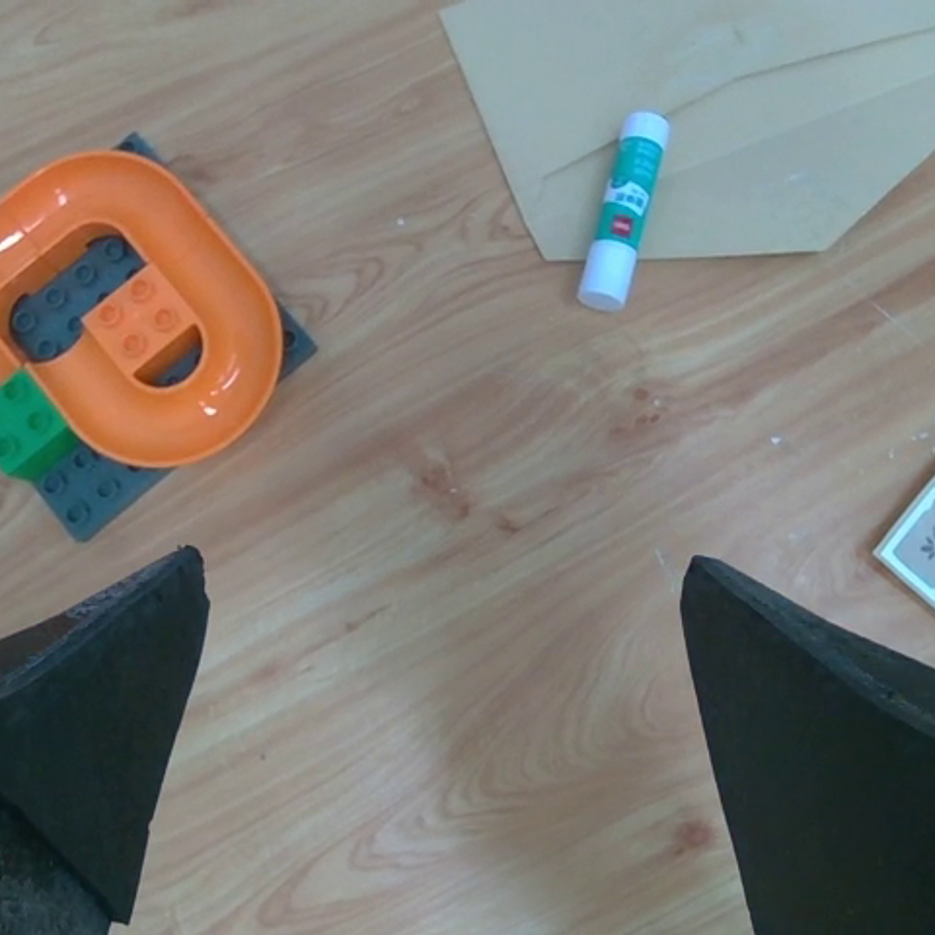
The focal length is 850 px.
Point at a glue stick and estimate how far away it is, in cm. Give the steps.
Location: (614, 252)
Edge pixels: (599, 308), (650, 114)
Size in the image = √((650 − 599)² + (308 − 114)²) = 201 px
Actual size ≈ 8.5 cm
Distance = focal length × actual size ÷ size in the image = 850 × 8.5 ÷ 201 = 35.9 cm
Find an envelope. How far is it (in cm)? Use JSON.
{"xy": [815, 92], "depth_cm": 36.4}
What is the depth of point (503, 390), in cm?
35.5
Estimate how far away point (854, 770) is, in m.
0.087
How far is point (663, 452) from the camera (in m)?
0.349
